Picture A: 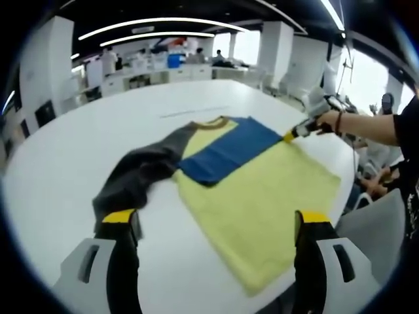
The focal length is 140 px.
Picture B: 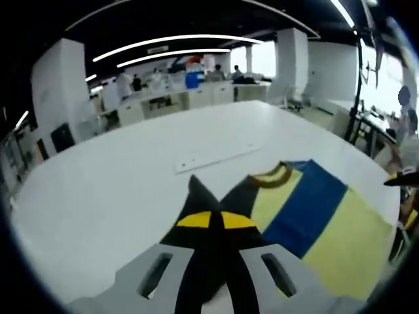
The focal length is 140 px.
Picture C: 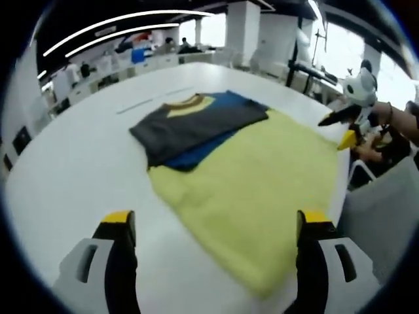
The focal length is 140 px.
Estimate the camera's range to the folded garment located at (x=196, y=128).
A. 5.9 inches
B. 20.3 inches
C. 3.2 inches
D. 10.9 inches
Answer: D.
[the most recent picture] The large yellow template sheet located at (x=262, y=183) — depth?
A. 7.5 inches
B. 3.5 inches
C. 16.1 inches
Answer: A.
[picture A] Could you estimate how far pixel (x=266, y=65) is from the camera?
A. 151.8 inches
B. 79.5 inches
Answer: A.
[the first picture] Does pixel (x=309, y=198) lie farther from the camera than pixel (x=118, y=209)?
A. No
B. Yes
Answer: B.
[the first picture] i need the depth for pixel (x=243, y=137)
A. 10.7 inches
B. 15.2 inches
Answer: B.
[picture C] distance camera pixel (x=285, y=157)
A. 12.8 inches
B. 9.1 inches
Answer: B.
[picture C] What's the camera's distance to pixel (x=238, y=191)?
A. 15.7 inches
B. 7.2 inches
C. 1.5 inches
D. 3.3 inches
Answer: B.
